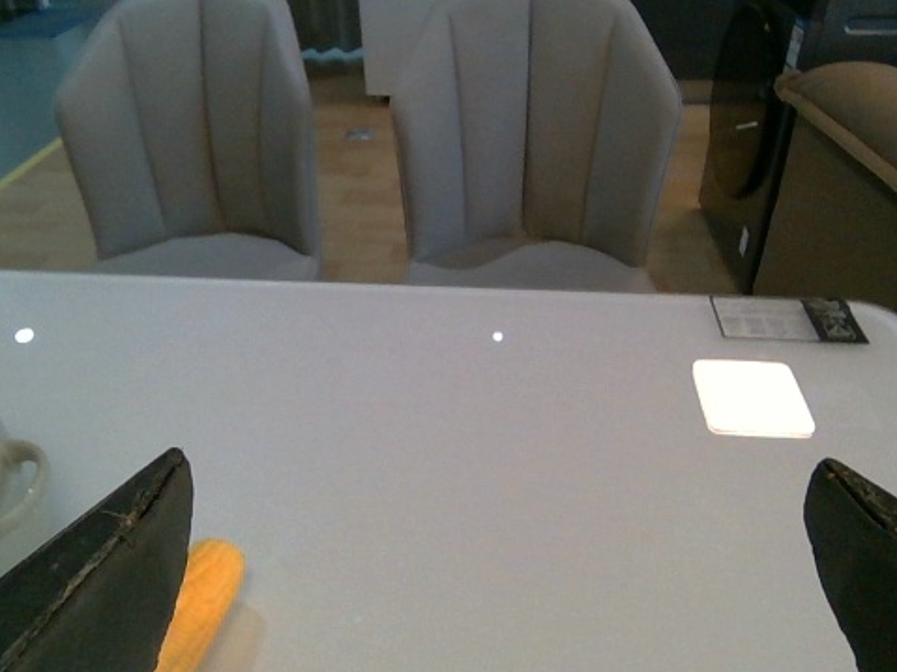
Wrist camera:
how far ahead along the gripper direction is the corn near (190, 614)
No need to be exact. 206 mm.
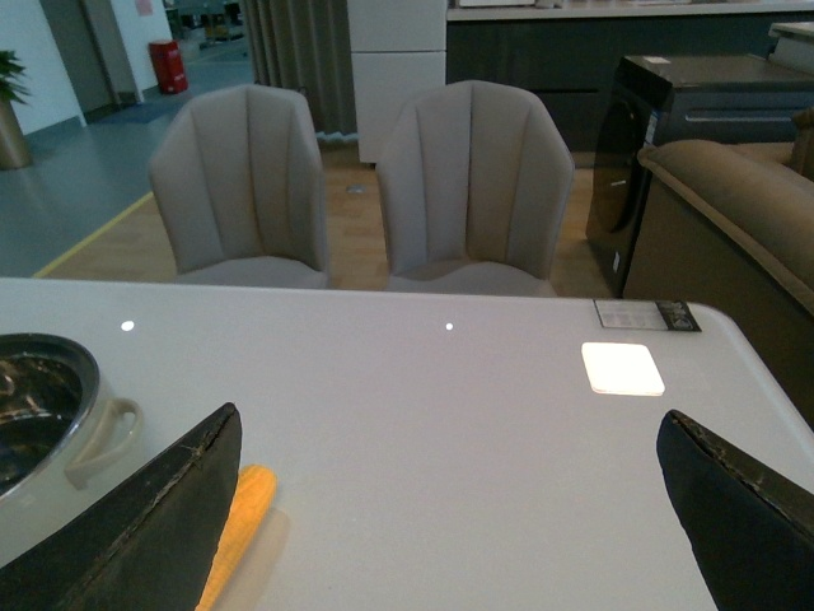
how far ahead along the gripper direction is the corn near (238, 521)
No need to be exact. 201 mm.
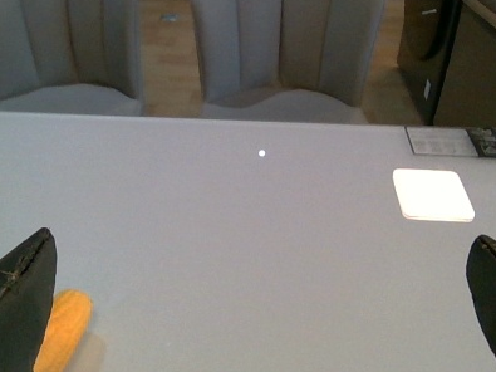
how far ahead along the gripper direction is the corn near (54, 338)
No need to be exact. 205 mm.
